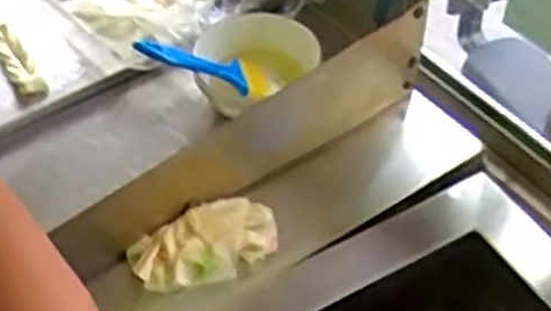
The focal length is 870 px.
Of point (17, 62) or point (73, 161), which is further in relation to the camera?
point (17, 62)

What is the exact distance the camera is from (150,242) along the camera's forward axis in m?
0.86

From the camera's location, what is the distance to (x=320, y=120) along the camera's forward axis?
976mm

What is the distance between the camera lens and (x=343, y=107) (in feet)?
3.24

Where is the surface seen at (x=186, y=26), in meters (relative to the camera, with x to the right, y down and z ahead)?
(-0.105, -0.150, 1.013)

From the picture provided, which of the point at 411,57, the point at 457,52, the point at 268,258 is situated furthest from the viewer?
the point at 457,52

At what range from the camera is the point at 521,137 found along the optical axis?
3.511 feet

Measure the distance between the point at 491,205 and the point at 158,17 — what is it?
17.44 inches

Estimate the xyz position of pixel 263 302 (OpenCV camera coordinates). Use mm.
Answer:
(-11, 135, 796)

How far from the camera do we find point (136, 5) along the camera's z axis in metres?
1.07

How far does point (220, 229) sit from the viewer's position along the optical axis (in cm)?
87.4

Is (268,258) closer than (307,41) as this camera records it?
Yes

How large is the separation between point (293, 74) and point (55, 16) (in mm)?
316

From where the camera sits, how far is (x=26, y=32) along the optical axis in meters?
1.04

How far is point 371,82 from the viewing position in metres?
1.02

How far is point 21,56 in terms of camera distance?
3.313ft

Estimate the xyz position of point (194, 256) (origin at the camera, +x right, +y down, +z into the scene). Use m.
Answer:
(-0.080, 0.100, 0.853)

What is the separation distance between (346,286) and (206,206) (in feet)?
0.56

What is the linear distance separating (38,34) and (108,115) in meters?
0.17

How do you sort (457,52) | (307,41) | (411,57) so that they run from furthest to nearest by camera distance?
(457,52) → (411,57) → (307,41)

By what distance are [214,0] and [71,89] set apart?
208 millimetres

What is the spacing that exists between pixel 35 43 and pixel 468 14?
6.507 ft

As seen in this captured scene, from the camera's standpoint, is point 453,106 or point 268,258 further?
point 453,106
